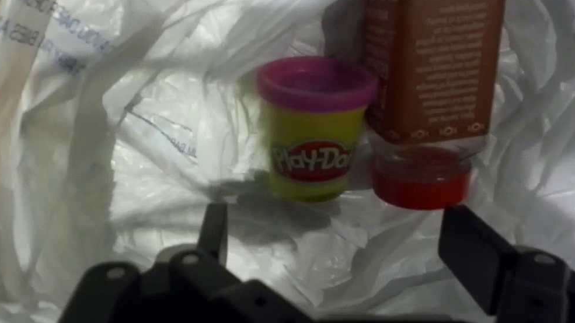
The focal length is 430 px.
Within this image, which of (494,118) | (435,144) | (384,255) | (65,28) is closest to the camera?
(65,28)

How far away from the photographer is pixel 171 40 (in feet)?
0.61

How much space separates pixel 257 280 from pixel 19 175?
4.26 inches

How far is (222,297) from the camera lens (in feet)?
0.30

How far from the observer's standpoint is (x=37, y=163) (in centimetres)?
15.6

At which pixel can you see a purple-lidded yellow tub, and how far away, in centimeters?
(312, 131), 17.3 centimeters

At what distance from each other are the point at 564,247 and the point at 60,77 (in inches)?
10.23

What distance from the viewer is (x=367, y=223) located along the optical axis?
0.792ft

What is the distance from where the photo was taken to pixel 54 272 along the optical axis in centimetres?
17.8

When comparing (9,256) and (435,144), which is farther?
(435,144)

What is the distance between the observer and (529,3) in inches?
7.62

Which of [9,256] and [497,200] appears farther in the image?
[497,200]

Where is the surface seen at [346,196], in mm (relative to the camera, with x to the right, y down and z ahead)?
(31, 19, 234)

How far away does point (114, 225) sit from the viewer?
22.2 centimetres

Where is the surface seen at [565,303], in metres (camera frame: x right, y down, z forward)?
(0.059, 0.030, 0.096)

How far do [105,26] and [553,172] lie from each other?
0.738 feet

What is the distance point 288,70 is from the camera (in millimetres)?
188

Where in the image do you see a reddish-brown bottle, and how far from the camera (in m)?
(435, 60), 0.169 m

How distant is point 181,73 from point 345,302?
16.0 cm
